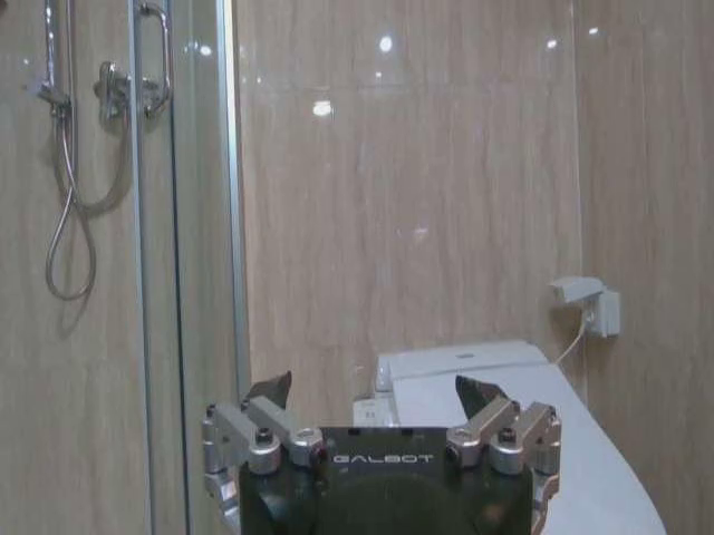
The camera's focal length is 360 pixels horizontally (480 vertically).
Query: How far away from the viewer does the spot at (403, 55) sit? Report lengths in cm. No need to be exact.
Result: It's about 110 cm away.
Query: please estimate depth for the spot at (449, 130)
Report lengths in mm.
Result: The spot at (449, 130) sits about 1102 mm away.
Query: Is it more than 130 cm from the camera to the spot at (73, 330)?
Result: No
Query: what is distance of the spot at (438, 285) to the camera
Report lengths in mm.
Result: It's about 1079 mm away.
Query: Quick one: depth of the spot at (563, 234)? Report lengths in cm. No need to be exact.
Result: Its depth is about 110 cm.
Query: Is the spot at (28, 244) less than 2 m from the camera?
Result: Yes
